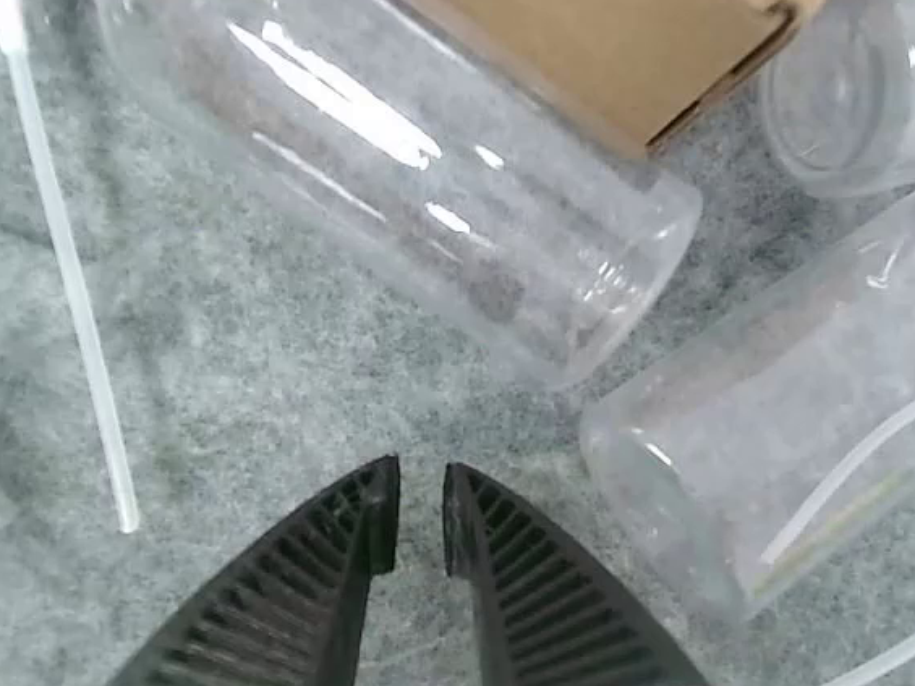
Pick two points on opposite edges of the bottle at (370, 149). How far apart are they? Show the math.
Actual size ≈ 4.3 cm
Edges: (324, 224), (440, 39)
Size in pixels = √((440 - 324)² + (224 - 39)²) = 218 px
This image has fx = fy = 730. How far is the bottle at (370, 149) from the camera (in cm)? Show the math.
Depth = focal length × actual size / size in pixels = 730 × 4.3 / 218 = 14.4 cm
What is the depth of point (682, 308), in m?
0.149
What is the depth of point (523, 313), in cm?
14.4
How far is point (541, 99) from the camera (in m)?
0.146
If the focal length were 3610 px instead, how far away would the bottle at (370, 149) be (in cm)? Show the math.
Depth = focal length × actual size / size in pixels = 3610 × 4.3 / 218 = 71.2 cm
